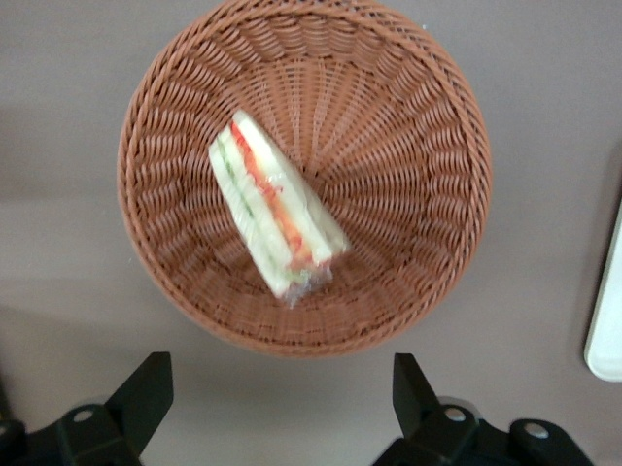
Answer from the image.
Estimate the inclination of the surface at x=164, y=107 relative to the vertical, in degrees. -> 29
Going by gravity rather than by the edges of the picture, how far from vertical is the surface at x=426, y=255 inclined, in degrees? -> 29
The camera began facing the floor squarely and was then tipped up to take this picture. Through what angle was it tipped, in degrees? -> 18
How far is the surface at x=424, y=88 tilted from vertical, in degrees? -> 26
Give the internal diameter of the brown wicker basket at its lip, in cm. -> 27.4
